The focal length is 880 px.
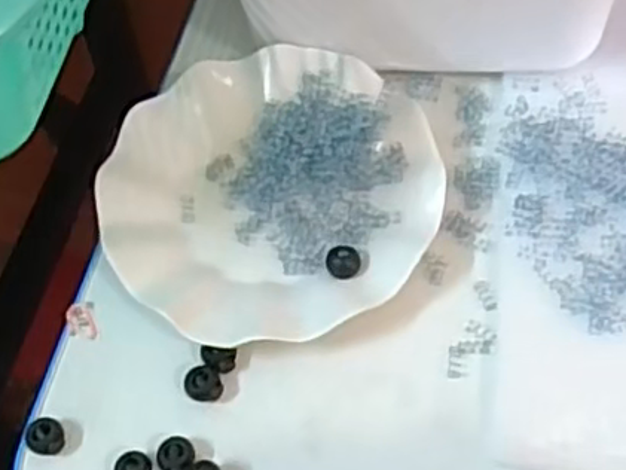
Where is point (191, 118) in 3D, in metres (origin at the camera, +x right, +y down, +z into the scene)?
(-0.072, -0.069, 0.519)

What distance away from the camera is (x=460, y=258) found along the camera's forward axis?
0.480 metres

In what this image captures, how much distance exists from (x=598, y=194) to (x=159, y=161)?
0.800ft

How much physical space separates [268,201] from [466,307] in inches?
4.82

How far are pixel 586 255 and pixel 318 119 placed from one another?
165 millimetres

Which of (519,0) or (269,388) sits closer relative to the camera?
(269,388)

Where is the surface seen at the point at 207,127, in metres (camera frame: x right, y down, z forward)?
(-0.062, -0.063, 0.520)

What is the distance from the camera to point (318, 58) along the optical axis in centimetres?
52.7

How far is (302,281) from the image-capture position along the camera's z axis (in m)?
0.462

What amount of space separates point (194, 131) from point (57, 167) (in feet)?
0.672

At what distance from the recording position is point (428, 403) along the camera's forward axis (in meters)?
0.438

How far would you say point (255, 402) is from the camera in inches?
17.29

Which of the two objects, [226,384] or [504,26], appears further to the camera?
[504,26]

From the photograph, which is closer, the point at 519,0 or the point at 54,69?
the point at 54,69

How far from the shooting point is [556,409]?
0.430m

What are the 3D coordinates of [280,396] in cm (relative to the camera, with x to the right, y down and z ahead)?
(-1.6, 8.1, 44.1)

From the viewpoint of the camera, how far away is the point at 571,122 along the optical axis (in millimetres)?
510

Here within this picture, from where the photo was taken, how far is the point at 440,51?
51.8cm

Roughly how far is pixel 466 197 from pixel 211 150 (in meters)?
0.149

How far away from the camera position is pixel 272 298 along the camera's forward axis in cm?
45.4

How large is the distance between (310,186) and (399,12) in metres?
0.108
